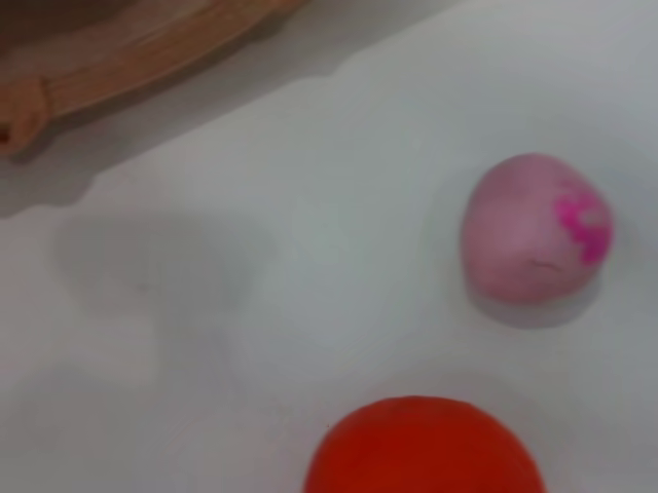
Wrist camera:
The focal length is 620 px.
Please tell me the depth of the surface at (580, 368) as seen from the camera. (Unit: centimetres) Use a full sentence.
The distance from the camera to the surface at (580, 368) is 27.4 cm.
What is the distance between the surface at (155, 126) and the surface at (472, 118), measured point to point, in centimetres? Use a full sentence.
Measured in 3D, the distance from the surface at (155, 126) to the surface at (472, 118) is 17.0 cm.
how about the surface at (638, 203), is it farther than 69 cm from the camera
No
Need to know if the surface at (643, 332) is further from the camera than the surface at (593, 142).
No
Check whether the surface at (5, 338) lies at a greater depth than the surface at (155, 126).
No
Is the surface at (472, 118) at less than 16 cm from the camera?
No
I need the actual distance from the surface at (638, 203) to the surface at (5, 338), not the on-screen one. (Unit: centimetres) Use a full sentence.
The surface at (638, 203) and the surface at (5, 338) sit about 30.6 cm from each other.
